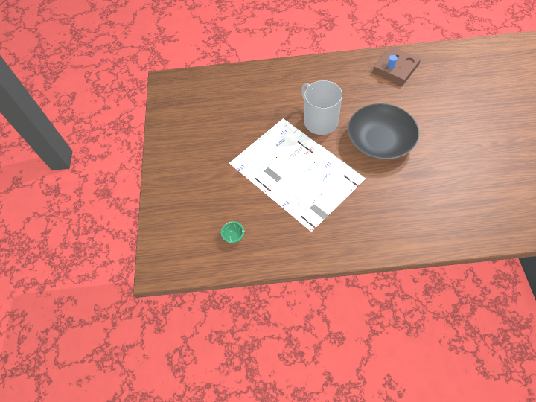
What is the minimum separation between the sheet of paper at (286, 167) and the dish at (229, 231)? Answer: approx. 109 mm
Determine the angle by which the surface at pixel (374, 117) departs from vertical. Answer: approx. 57°
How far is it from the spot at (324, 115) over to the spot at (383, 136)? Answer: approx. 180 mm
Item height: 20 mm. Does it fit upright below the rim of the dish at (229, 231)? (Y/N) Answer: N
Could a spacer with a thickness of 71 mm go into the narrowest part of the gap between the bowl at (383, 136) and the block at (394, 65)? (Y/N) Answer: Y
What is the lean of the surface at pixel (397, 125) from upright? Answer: approx. 61°
